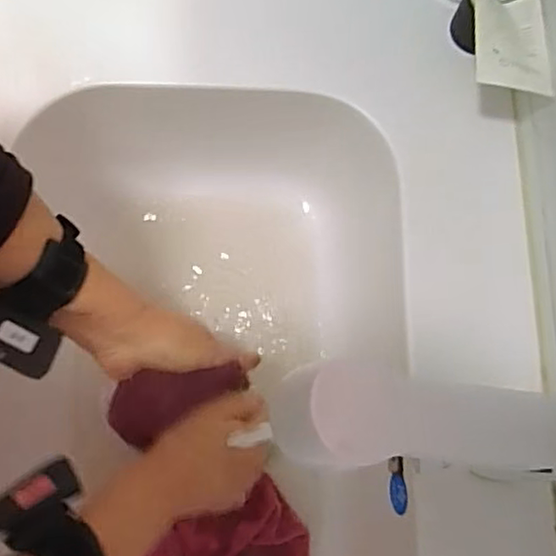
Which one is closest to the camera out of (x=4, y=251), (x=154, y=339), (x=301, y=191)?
(x=4, y=251)

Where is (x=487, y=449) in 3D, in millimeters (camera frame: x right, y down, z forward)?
(83, 68, 255)

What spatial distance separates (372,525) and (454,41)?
0.43 meters

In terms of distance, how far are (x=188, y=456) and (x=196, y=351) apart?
7.8cm

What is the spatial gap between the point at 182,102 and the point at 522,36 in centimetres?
29.7

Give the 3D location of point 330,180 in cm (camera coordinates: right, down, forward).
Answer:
(4.9, -9.2, 57.7)

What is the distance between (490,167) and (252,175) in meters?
0.22

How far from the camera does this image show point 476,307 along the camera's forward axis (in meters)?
0.51

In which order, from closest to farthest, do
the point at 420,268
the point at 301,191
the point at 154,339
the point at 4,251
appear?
the point at 4,251
the point at 154,339
the point at 420,268
the point at 301,191

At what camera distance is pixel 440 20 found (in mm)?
563

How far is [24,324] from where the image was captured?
39.6cm

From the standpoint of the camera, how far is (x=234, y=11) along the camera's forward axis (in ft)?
1.96

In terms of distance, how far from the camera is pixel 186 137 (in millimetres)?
598

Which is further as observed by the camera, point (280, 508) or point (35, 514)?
point (280, 508)

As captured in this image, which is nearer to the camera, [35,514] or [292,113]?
[35,514]

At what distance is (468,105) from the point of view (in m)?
0.55

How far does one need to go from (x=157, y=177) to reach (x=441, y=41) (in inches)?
11.81

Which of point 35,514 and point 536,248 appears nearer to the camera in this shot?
point 35,514

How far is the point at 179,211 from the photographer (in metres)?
0.63

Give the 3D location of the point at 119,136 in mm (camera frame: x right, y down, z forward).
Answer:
(-160, -142, 603)

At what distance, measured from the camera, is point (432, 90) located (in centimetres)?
55.8

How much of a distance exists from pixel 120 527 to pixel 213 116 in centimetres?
36.6

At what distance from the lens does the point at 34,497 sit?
15.87 inches
